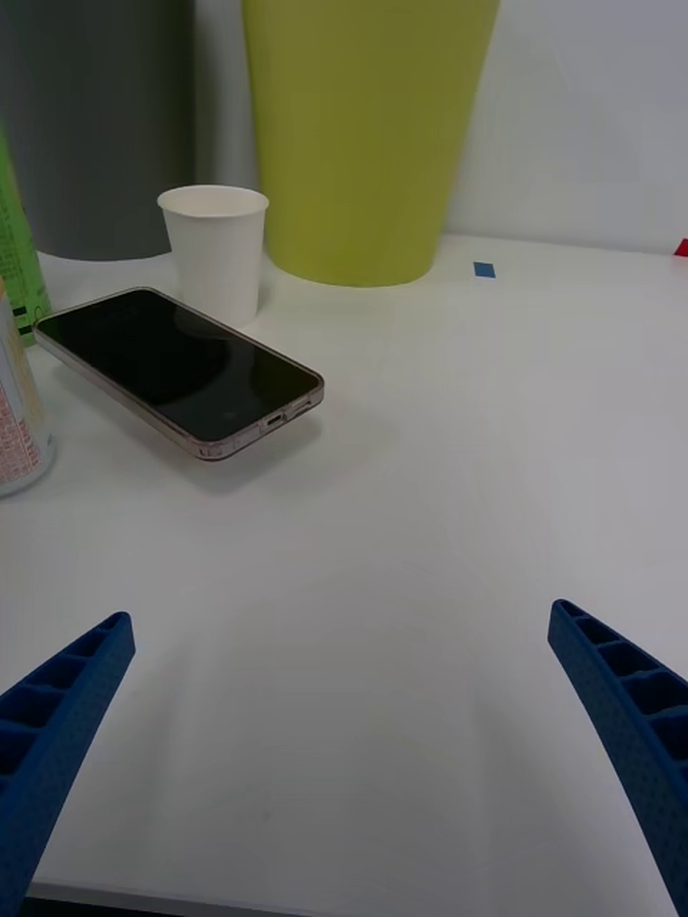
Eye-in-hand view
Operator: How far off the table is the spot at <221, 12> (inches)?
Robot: 7.0
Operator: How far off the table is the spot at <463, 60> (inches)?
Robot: 6.5
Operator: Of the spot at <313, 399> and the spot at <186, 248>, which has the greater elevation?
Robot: spot at <186, 248>
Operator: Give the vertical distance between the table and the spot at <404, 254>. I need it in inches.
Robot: 1.1
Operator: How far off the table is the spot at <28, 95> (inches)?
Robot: 4.8
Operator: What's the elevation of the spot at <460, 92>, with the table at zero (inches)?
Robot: 5.7
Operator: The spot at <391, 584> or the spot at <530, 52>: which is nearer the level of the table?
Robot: spot at <391, 584>
